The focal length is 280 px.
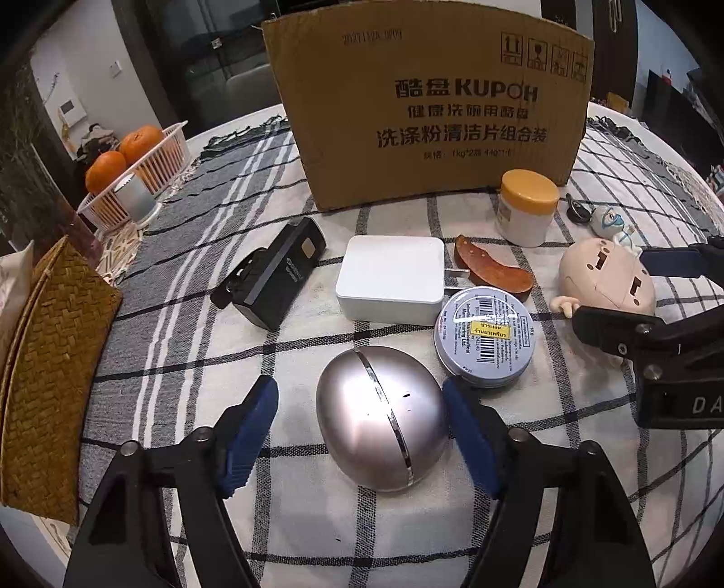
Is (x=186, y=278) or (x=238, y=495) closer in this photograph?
(x=238, y=495)

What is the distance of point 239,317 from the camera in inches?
6.57

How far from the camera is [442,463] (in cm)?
10.5

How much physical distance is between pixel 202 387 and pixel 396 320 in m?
0.121

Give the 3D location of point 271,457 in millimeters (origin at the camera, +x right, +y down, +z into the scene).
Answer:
(-42, 73, 117)

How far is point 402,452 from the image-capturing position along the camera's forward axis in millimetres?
87

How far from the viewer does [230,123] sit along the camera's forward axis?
49.7cm

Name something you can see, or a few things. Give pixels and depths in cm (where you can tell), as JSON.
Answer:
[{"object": "silver egg-shaped case", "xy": [382, 418], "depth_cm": 9.2}, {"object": "checked tablecloth", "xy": [524, 544]}]

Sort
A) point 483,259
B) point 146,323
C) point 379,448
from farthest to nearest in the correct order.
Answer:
point 146,323, point 483,259, point 379,448

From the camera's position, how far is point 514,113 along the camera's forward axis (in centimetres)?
13.5

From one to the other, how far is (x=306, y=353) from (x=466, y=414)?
90 mm

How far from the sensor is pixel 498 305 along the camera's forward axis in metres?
0.121

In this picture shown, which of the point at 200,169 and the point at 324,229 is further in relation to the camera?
the point at 200,169

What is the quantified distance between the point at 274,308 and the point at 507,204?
0.153 metres

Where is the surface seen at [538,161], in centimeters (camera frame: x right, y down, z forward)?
(14.5, -11.8, 16.8)

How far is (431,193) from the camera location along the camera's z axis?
202mm

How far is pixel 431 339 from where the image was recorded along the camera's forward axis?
138mm
